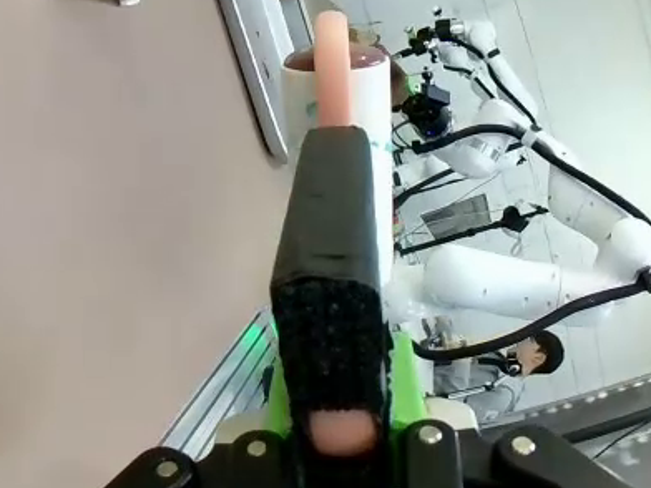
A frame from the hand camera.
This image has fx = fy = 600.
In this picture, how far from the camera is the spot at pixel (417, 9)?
About 4.066 metres.

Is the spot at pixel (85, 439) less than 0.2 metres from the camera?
Nope.

